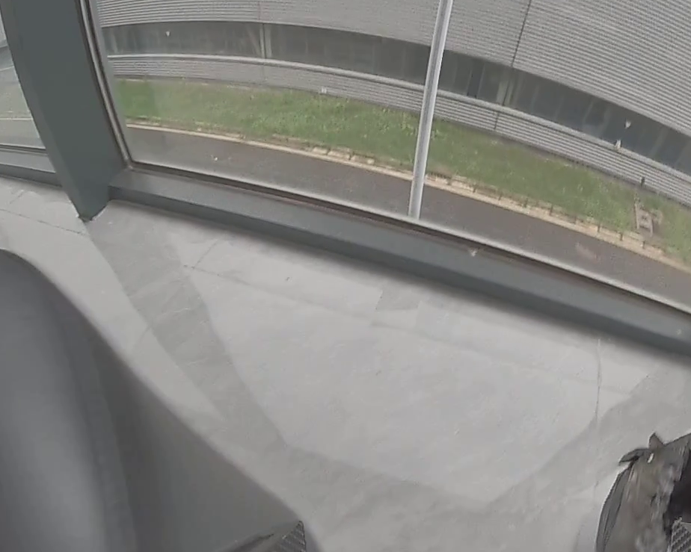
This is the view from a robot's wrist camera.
Of the surface at (505, 2) and the surface at (257, 405), which lies nearer to the camera?

the surface at (505, 2)

Of the surface at (316, 230) and the surface at (499, 186), which lies nearer to the camera?

the surface at (499, 186)

camera to the surface at (180, 379) distance pls
Use metres.

roughly 0.622 m

How far are the surface at (405, 258) and the surface at (505, 2) from each other? Use metres.

roughly 0.441 m

Can you measure the surface at (316, 230) to the surface at (180, 379)? Use metres.

roughly 0.352 m

Could you estimate how far the surface at (267, 43) is from the camera? Use metres.

roughly 0.608 m

Give me the depth of the surface at (405, 258). Use metres.

roughly 0.711 m

